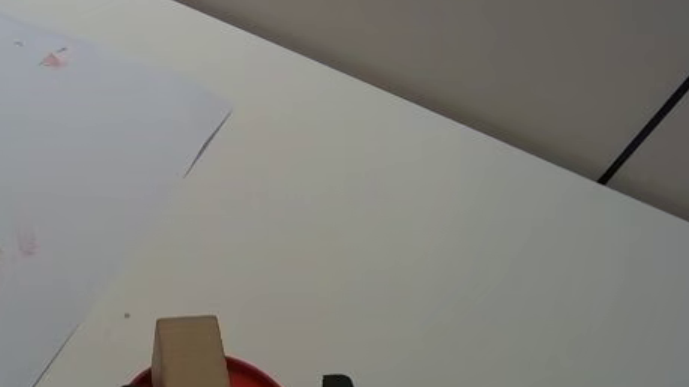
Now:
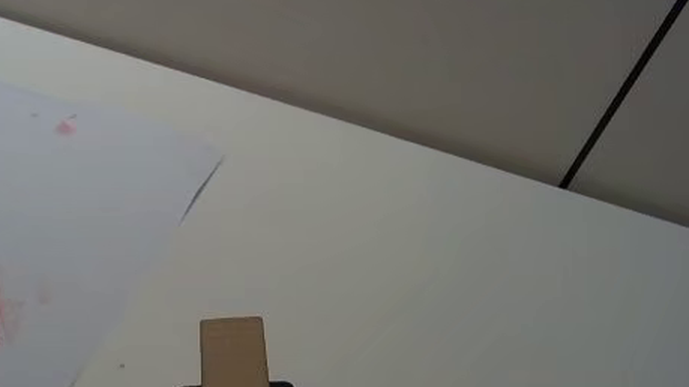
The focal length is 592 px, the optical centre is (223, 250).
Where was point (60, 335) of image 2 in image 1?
[43, 293]
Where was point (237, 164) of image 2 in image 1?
[251, 116]
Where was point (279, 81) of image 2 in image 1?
[297, 33]
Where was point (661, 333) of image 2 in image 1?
out of view
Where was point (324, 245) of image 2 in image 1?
[347, 213]
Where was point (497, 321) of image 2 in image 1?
[533, 312]
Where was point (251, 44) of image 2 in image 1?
out of view
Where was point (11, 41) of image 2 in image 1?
out of view
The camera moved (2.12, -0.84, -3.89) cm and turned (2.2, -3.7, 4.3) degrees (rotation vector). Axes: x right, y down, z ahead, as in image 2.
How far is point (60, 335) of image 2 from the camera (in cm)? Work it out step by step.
Match in image 1: (43, 293)
Lens distortion: small
With the camera's turn undone = (43, 293) rotated by (-2.2, 3.7, -4.3) degrees = (88, 327)
Shift in x = 88 - 60 = 28 px
Pixels from centre = 88 - 223 = -135 px
Depth = (focal length × move right - pixels from centre × move ahead) / shift = (592 × 2.12 - (-135) × (-3.89)) / 28 = (1255.04 - 525.15) / 28 = 729.89 / 28 = 26.1 cm
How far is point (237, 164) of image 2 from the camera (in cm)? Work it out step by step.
Match in image 1: (251, 116)
Lens distortion: small
With the camera's turn undone = (251, 116) rotated by (-2.2, 3.7, -4.3) degrees = (280, 136)
Shift in x = 280 - 237 = 43 px
Pixels from centre = 280 - 223 = 57 px
Depth = (focal length × move right - pixels from centre × move ahead) / shift = (592 × 2.12 - 57 × (-3.89)) / 43 = (1255.04 - (-221.73)) / 43 = 1476.77 / 43 = 34.3 cm
